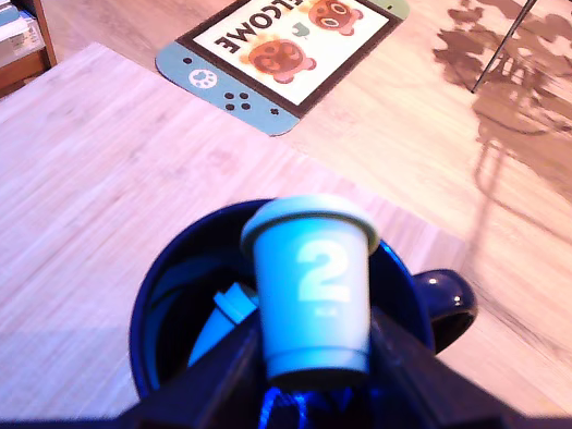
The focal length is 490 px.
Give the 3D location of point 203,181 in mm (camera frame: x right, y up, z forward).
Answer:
(-46, 18, 273)

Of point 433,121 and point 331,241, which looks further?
point 433,121

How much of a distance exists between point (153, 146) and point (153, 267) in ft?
0.529

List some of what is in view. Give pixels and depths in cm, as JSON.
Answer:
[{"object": "black coffee cup", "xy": [165, 308], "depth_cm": 14.4}, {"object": "pale capsule", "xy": [313, 281], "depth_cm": 11.0}, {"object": "blue capsule", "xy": [223, 319], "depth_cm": 16.7}]

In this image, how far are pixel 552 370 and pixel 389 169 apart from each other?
1.933ft

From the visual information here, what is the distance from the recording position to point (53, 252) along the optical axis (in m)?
0.237

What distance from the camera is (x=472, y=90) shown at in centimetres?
152.5

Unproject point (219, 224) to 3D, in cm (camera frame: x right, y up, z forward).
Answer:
(-2.0, -0.3, 15.0)

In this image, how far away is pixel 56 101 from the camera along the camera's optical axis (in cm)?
28.8

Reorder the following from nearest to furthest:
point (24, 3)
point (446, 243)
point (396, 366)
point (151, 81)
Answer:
point (396, 366), point (446, 243), point (151, 81), point (24, 3)

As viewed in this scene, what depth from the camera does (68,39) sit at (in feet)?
4.357

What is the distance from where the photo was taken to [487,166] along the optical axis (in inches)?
53.17

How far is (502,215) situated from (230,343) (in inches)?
50.59

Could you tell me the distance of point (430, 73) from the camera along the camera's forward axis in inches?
60.45

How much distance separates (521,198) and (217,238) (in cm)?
131.9

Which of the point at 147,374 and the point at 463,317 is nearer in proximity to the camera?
the point at 147,374

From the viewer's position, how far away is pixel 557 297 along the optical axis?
1138 mm

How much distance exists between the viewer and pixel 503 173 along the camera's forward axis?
1345mm
